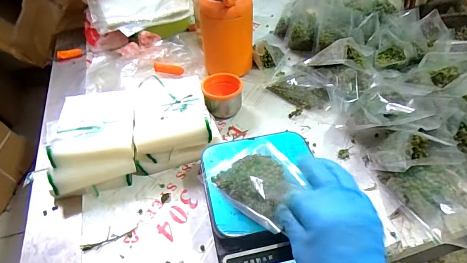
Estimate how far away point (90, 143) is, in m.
0.47
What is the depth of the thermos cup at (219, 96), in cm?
56.5
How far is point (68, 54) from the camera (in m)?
0.74
